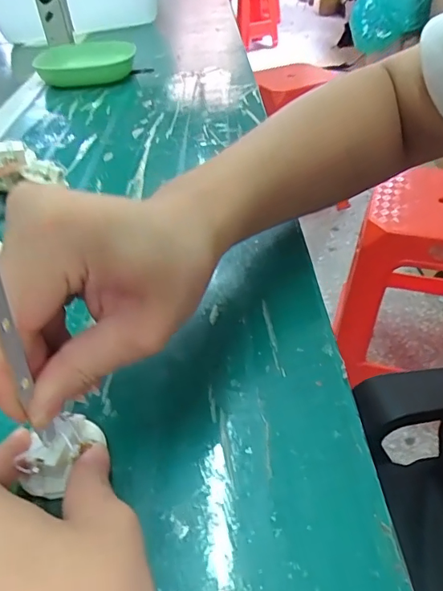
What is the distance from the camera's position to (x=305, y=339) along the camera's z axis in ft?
0.872

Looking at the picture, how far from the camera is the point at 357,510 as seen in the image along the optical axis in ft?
0.624

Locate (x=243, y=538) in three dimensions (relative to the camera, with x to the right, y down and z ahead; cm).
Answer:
(0.9, 9.6, 18.4)

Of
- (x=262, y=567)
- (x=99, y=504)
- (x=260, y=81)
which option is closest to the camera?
(x=99, y=504)

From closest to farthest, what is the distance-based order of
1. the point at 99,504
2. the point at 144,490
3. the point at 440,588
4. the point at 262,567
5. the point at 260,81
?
1. the point at 99,504
2. the point at 262,567
3. the point at 144,490
4. the point at 440,588
5. the point at 260,81

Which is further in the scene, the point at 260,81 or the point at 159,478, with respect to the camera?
the point at 260,81

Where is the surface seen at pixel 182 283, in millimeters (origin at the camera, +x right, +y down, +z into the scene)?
(-16, -5, 197)

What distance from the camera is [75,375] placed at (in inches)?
7.35

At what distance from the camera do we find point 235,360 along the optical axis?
25.7 cm

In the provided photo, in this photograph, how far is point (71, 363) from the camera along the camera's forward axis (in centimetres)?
18.6

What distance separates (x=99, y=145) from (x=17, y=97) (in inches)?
9.80

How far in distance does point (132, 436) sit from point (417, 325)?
1249 millimetres

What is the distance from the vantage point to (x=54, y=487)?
199 mm

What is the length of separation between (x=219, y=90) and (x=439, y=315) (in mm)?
1018

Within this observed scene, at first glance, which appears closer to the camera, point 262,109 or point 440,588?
point 440,588

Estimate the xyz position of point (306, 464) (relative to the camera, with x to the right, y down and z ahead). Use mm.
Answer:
(38, 75, 207)

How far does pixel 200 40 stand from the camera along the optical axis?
835 mm

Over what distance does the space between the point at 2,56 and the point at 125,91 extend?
0.477m

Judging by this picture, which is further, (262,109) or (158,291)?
(262,109)

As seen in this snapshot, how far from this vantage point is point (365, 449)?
0.211 m

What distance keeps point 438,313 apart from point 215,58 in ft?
3.256

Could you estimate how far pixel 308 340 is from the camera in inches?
10.40

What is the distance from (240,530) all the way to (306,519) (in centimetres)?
2.7
